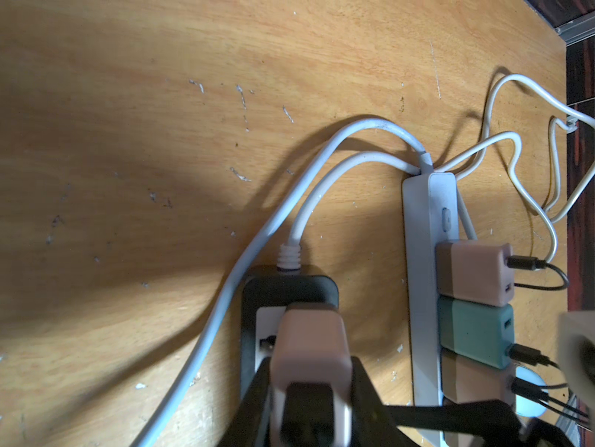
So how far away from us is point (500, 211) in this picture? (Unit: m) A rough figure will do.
~0.33 m
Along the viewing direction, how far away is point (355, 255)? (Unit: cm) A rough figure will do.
~19 cm
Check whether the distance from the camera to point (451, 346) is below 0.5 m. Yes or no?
Yes
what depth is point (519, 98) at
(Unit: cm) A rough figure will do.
~36 cm
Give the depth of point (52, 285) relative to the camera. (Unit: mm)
~107 mm
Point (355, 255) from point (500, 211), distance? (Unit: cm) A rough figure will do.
~27 cm
